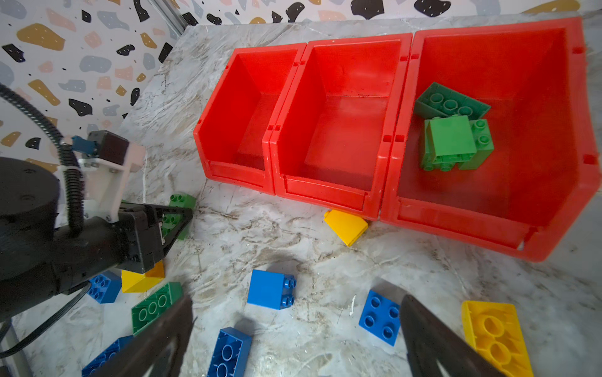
Which sits closer to the frame's left border: the yellow block located at x=348, y=225 or the yellow square brick located at x=136, y=283?
the yellow square brick
Horizontally in the camera view, the space between the green brick located at x=160, y=301 and the yellow block located at x=348, y=225 lies on which side of the yellow block located at x=348, y=225, right or left?
left
If you slide a sheet of paper up over the printed photo from its bottom edge, which of the yellow square brick located at x=136, y=283 or the yellow block located at x=348, y=225 gets hidden first?
the yellow square brick
If a level laser beam moves downward across the image from its top, which of the green brick located at x=160, y=301 or the yellow block located at x=348, y=225 does it cross first?
the yellow block
